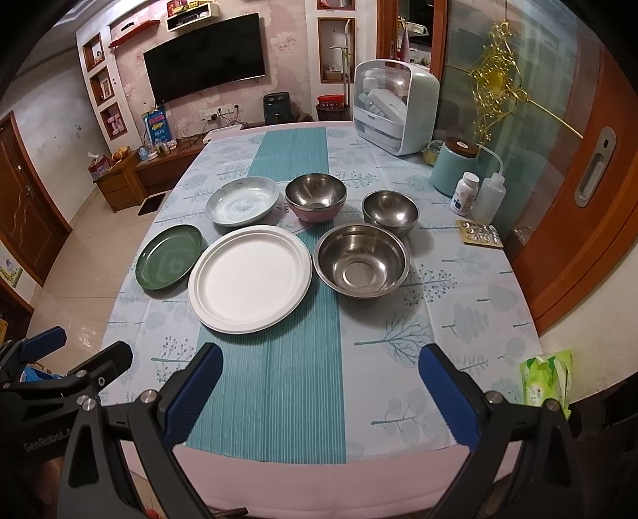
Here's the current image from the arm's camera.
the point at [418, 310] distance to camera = 36 cm
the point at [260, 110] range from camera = 174 cm
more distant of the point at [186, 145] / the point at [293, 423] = the point at [186, 145]
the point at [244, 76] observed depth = 142 cm
